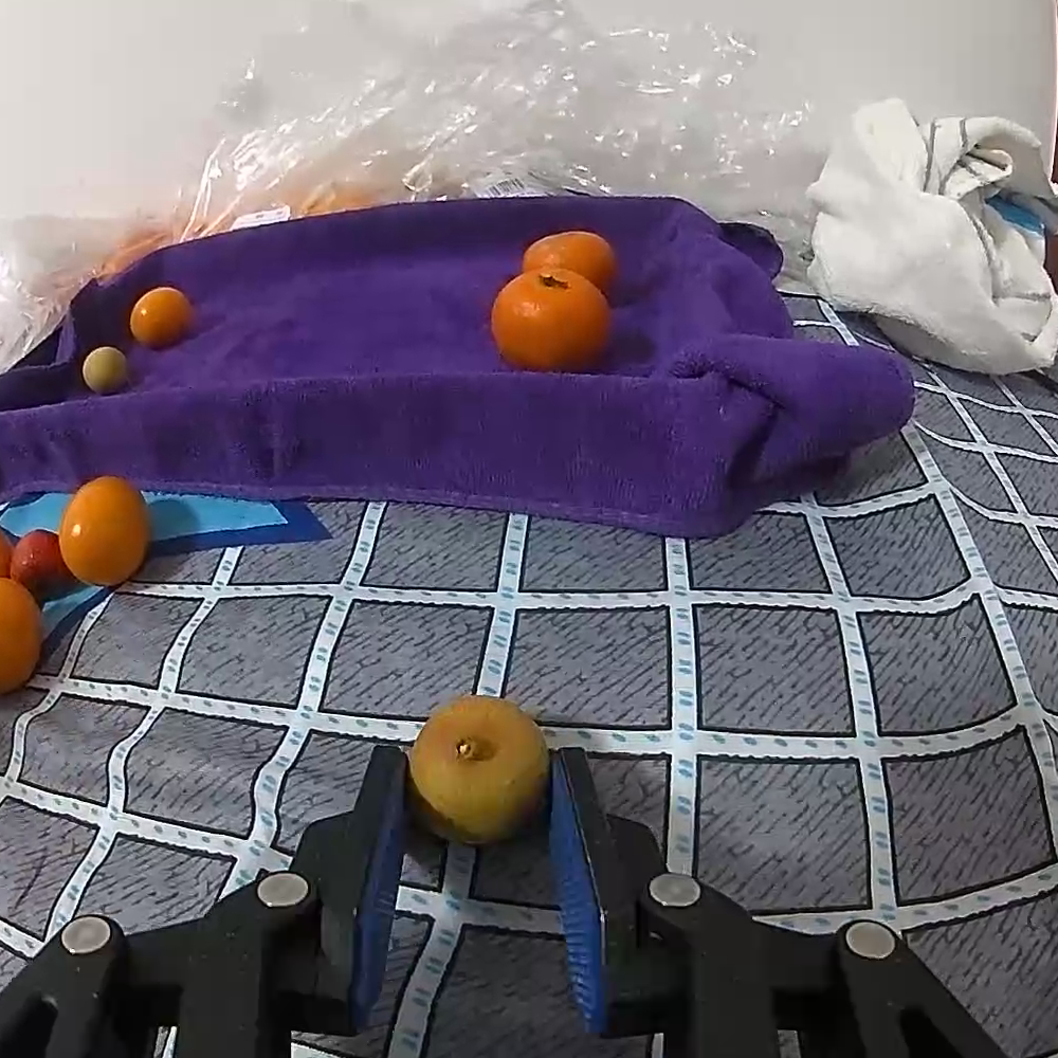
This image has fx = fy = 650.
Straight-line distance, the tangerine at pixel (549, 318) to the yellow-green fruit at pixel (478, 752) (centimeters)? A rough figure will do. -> Somewhere around 15 cm.
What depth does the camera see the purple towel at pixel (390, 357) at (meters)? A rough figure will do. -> Close to 0.25 m.
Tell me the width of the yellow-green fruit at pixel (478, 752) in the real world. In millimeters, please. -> Looks like 24 mm.
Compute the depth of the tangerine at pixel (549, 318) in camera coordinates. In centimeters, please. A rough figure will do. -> 20 cm, roughly.
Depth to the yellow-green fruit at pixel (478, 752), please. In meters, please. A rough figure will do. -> I'd say 0.11 m.
